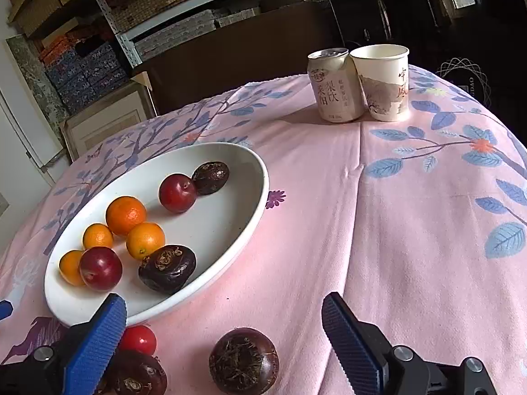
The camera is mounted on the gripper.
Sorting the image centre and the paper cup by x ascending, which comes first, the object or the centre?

the centre

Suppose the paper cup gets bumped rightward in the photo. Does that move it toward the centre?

no

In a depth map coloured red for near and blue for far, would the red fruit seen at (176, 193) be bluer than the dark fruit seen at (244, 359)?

yes

